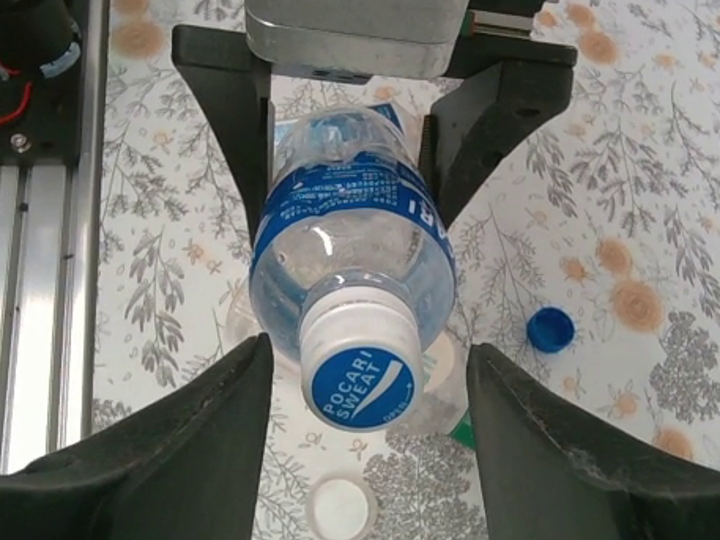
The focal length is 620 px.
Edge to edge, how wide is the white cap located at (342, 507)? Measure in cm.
4.1

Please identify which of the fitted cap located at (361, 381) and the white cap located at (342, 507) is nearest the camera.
fitted cap

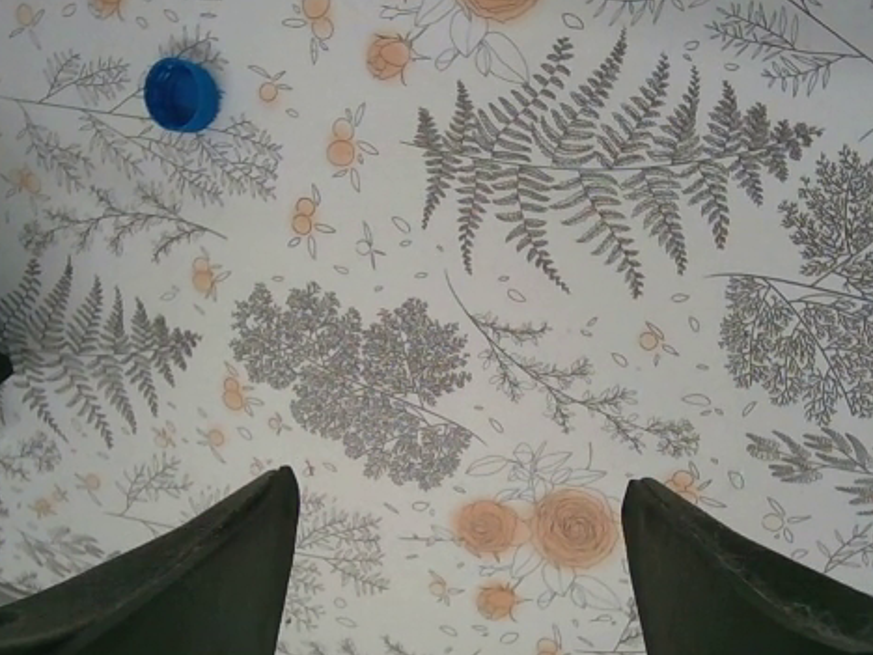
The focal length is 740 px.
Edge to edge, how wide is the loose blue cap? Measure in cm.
3.4

